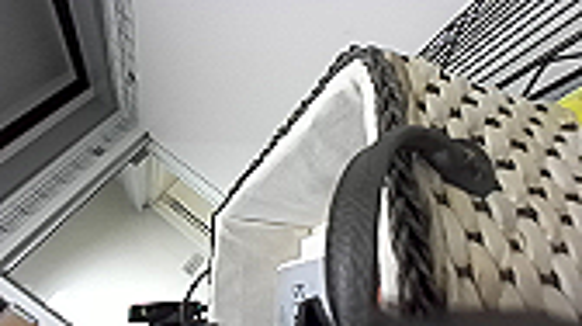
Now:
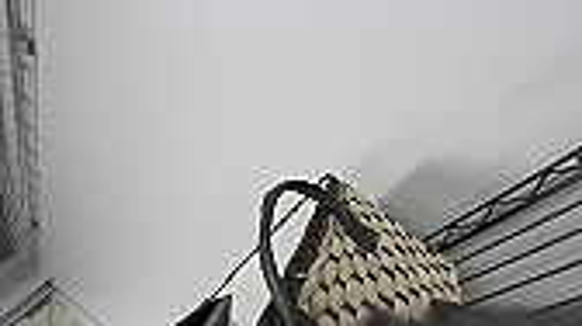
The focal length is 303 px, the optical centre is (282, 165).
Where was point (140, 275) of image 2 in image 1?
[229, 114]
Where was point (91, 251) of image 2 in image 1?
[184, 97]
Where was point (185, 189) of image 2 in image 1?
[278, 12]
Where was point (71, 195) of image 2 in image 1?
[165, 41]
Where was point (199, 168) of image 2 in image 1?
out of view
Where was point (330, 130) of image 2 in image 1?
out of view
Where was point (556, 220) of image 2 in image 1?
out of view
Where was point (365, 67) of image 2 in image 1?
out of view
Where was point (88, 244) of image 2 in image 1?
[181, 90]
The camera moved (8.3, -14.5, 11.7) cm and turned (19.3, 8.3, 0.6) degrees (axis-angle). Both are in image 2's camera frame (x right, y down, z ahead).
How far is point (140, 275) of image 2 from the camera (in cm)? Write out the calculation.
Same point in image 1: (229, 114)
Lens distortion: small
Corrected for the turn = (229, 114) rotated by (-19.3, -8.3, -0.6) degrees = (182, 218)
Disparity in y = 218 - 275 = -57 px
Pixels from centre = 218 - 165 = 53 px
Depth = (focal length * move down - pixels from centre * move ahead) / disparity = (303 * (-14.5) - 53 * 11.7) / (-57) = (-4393.5 - 620.1) / (-57) = -5013.6 / (-57) = 88.0 cm
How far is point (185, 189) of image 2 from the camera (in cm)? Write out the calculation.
Same point in image 1: (278, 12)
Lens distortion: small
Corrected for the turn = (278, 12) rotated by (-19.3, -8.3, -0.6) degrees = (235, 125)
Disparity in y = 125 - 189 = -64 px
Pixels from centre = 125 - 165 = -40 px
Depth = (focal length * move down - pixels from centre * move ahead) / disparity = (303 * (-14.5) - (-40) * 11.7) / (-64) = (-4393.5 - (-468)) / (-64) = -3925.5 / (-64) = 61.3 cm
